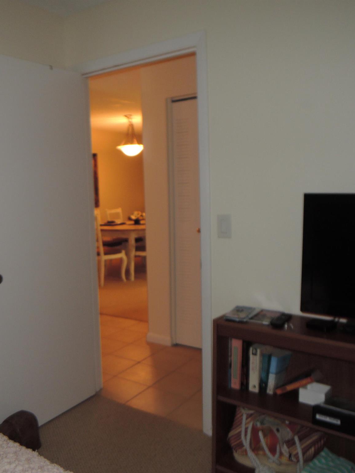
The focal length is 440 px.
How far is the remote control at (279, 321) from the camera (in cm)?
190.7
